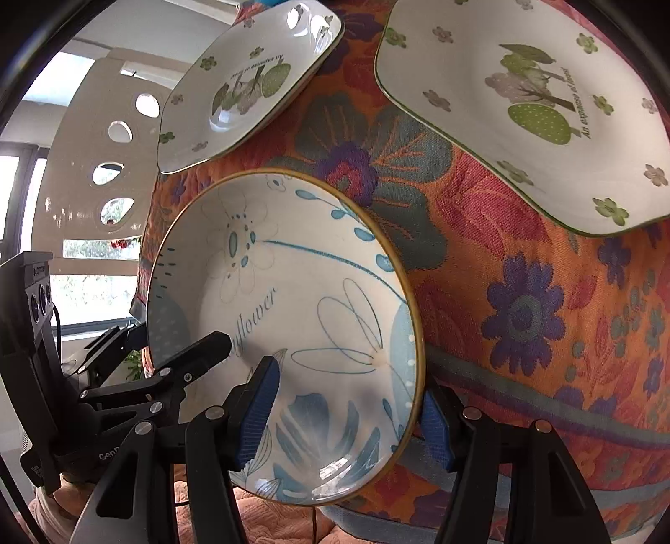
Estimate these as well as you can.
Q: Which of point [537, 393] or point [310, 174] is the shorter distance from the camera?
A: Point [537, 393].
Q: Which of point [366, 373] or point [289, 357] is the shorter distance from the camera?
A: Point [366, 373].
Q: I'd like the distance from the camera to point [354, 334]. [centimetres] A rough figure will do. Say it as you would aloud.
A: Twelve centimetres.
